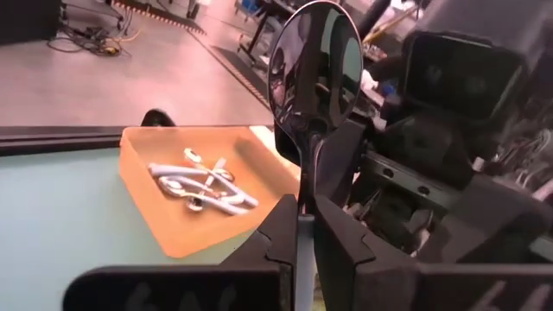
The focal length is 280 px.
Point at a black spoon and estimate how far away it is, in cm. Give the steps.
Position in the image: (315, 64)
Opposite edges: (269, 86), (346, 118)
Size in the image = √((346 − 269)² + (118 − 86)²) = 83 px
Physical size ≈ 3.1 cm
Distance = focal length × physical size / size in the image = 280 × 3.1 / 83 = 10.5 cm
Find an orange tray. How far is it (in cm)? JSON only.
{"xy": [185, 231], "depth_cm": 31.1}
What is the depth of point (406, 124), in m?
0.153
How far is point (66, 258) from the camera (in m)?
0.280
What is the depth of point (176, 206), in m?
0.401
